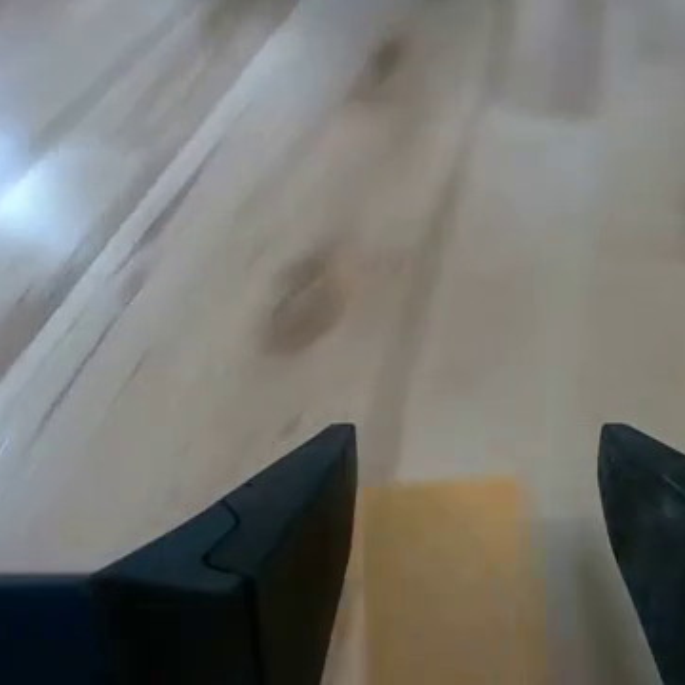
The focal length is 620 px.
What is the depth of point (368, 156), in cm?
19.9
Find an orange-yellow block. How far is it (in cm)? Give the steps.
Position in the image: (444, 569)
Endpoints: (364, 580), (541, 580)
Size in the image = 541 - 364 = 177 px
Actual size ~ 3.3 cm
Depth = focal length * actual size / size in the image = 620 * 3.3 / 177 = 11.6 cm
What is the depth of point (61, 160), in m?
0.201
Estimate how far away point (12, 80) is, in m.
0.234
